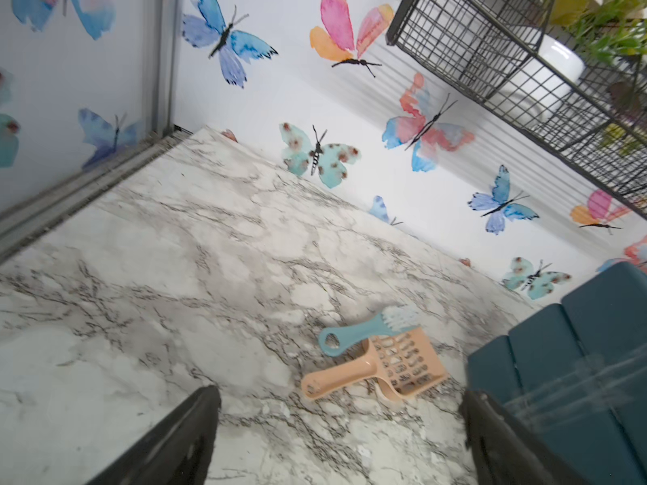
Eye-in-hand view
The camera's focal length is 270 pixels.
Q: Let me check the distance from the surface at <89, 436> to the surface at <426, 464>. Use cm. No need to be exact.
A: ~30 cm
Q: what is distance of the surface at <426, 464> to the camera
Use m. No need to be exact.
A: Around 0.28 m.
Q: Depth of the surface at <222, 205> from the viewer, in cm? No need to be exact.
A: Its depth is about 40 cm.
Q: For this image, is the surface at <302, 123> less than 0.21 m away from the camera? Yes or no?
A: No.
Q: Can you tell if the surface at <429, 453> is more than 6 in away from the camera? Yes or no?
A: Yes.
